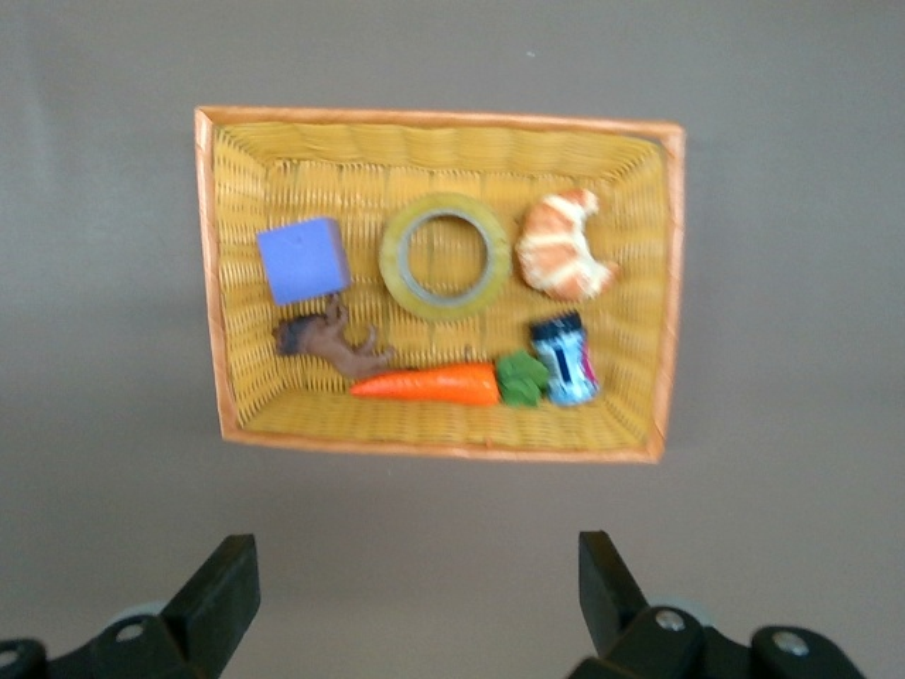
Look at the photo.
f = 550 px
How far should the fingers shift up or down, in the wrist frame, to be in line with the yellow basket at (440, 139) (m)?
0.191m up
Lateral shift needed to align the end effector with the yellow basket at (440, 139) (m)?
0.001m to the right
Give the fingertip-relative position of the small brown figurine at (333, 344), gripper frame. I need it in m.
0.097m to the left; 0.019m up; 0.336m forward
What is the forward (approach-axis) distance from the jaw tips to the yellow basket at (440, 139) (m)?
Roughly 0.307m
